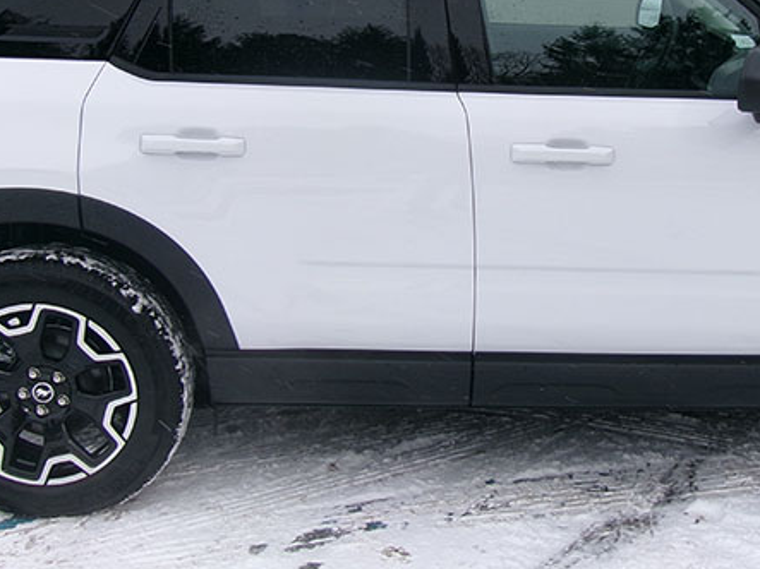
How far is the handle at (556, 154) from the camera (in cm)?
335.6
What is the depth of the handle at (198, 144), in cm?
331.8
